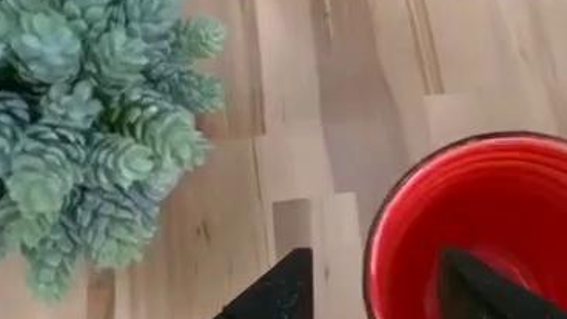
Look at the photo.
1. If the hand keeps moving straight where it points, how far until the fingertips are level with the red mug at x=526, y=270, in meters?
About 0.061 meters.
2. If the hand keeps moving straight where it points, how far until the fingertips are level with the plant at x=23, y=80, in meters?
About 0.073 meters.
3. So if I just push forward from here, do I pass within 0.03 meters of the red mug at x=526, y=270? Answer yes or no.
No.
4. How much lateral travel brings the tool tip in line with the plant at x=23, y=80, in meters?
0.114 meters to the left.
